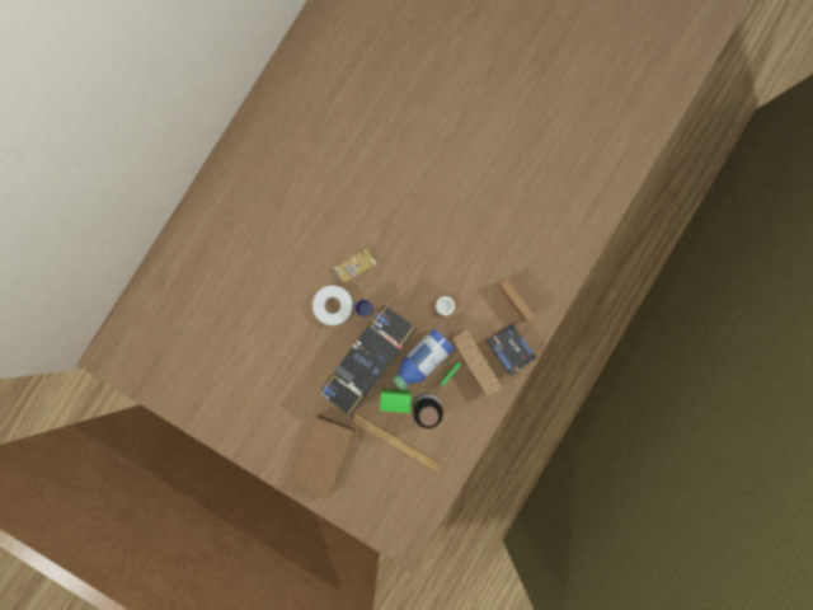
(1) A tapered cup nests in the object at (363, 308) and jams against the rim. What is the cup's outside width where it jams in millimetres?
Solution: 28
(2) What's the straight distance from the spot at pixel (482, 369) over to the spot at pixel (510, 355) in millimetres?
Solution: 59
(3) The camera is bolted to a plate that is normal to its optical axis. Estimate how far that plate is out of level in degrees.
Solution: 3
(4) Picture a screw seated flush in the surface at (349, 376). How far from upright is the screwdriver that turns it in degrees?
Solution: 0
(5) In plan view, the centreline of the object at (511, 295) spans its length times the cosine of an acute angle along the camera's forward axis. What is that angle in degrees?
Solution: 38
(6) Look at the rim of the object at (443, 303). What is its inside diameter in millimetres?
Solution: 25
